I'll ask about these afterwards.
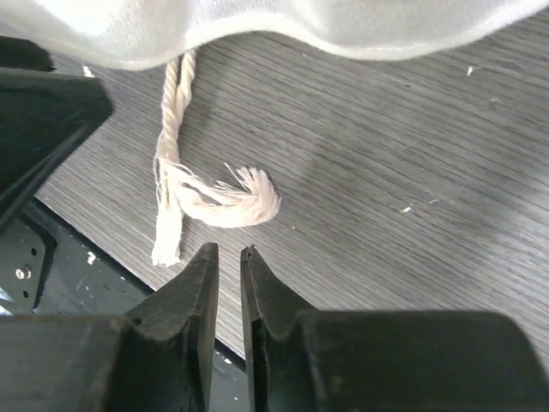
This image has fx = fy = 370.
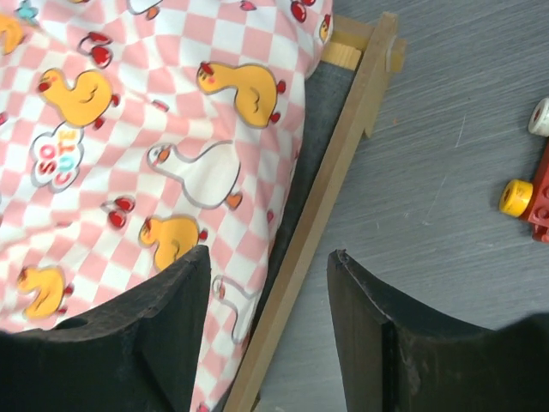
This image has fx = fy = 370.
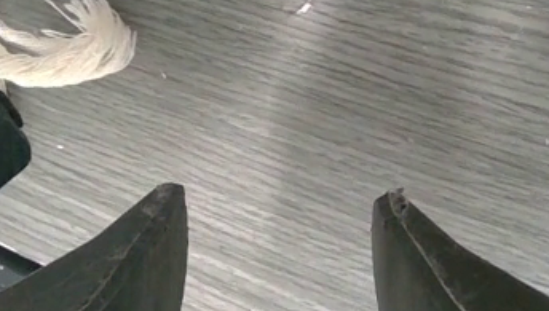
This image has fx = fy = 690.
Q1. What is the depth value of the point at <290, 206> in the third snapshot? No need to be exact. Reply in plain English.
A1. Relative to the camera, the point at <290, 206> in the third snapshot sits at a depth of 21 cm.

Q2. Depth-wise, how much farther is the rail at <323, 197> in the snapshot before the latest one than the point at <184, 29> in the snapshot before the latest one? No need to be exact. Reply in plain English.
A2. From the viewpoint, the rail at <323, 197> in the snapshot before the latest one is farther than the point at <184, 29> in the snapshot before the latest one by approximately 4 cm.

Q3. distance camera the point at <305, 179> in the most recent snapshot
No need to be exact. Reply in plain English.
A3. Seen from the camera, the point at <305, 179> in the most recent snapshot lies at a depth of 21 cm.

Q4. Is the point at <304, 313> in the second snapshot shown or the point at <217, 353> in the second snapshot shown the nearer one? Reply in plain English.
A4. Between the point at <304, 313> in the second snapshot shown and the point at <217, 353> in the second snapshot shown, the one more in the foreground is the point at <217, 353> in the second snapshot shown.

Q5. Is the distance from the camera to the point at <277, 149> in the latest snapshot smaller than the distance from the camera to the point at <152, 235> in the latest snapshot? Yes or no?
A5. no

